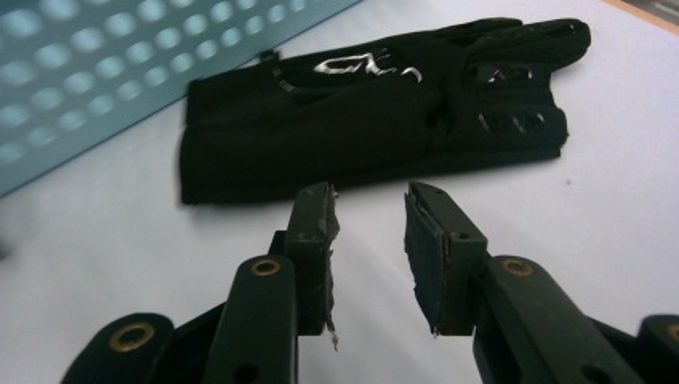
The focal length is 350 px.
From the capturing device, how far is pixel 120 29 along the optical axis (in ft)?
0.498

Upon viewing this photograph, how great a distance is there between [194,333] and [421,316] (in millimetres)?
101

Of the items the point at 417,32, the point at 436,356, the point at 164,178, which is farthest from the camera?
the point at 417,32

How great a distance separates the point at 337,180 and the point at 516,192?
0.277ft

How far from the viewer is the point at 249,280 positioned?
0.213ft

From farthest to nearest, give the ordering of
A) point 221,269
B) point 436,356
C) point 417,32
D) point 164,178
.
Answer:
point 417,32
point 164,178
point 221,269
point 436,356

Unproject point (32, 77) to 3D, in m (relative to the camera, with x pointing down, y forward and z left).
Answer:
(-0.048, 0.145, 0.128)

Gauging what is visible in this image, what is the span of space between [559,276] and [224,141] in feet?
0.501

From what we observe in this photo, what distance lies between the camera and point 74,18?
0.455ft

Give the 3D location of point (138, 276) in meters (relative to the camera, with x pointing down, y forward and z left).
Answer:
(0.038, 0.154, 0.089)

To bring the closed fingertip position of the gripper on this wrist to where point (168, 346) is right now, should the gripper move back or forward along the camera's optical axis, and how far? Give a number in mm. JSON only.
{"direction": "back", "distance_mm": 58}

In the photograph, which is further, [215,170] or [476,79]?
[476,79]

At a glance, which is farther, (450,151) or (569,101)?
(569,101)

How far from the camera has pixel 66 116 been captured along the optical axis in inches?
6.50

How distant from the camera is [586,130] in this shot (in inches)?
6.92

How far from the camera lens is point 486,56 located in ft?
0.583

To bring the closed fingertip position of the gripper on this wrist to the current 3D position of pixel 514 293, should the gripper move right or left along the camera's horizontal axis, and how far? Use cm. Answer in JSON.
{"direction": "right", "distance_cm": 2.2}

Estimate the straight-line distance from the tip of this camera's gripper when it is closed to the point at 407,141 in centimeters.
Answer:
5.2

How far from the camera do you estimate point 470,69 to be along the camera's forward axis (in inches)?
6.85

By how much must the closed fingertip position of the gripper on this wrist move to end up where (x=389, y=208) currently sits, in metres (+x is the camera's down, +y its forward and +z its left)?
(0.001, 0.050, -0.015)

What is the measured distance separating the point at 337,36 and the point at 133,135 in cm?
13.2

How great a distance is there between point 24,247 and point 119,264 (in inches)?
1.94

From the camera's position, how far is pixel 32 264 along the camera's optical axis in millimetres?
159

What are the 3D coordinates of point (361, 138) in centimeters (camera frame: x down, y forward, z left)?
(-2.3, 14.9, -0.9)

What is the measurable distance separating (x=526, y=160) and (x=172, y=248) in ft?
0.560

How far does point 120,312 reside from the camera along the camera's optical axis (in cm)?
14.7
